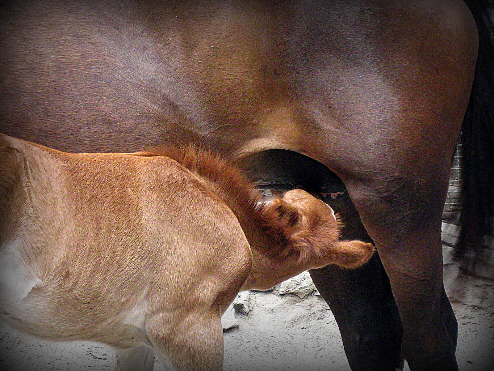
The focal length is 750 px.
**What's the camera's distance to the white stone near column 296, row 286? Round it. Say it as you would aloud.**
Two hundred seventy-four centimetres.

